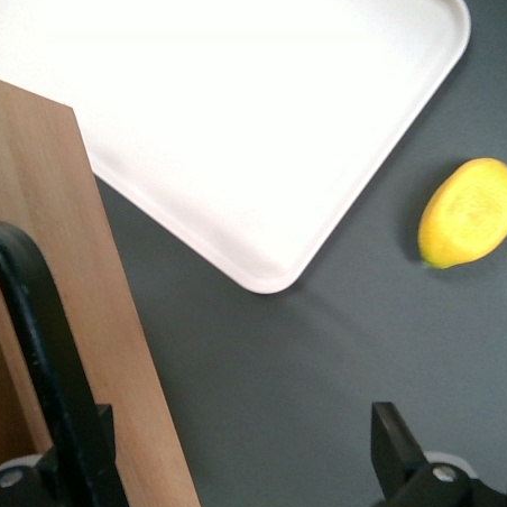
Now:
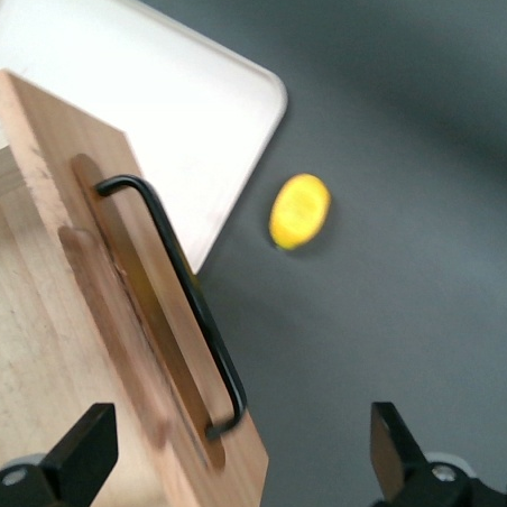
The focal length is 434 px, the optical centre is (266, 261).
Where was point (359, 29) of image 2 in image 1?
out of view
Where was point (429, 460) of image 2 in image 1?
on the gripper
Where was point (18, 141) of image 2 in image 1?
out of view
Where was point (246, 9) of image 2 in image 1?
out of view
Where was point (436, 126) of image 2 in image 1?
out of view
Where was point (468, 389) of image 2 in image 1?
out of view
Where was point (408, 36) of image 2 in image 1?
out of view
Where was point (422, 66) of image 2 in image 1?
out of view
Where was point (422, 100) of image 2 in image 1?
out of view
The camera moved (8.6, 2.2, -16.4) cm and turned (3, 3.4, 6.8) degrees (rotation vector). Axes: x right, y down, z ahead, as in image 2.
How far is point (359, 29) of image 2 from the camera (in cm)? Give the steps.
Match in image 1: out of view, so can't triangulate
Estimated depth ≈ 47.3 cm
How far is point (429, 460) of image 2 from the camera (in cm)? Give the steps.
Match in image 1: it moves with the camera, so can't triangulate
Estimated depth ≈ 10.4 cm
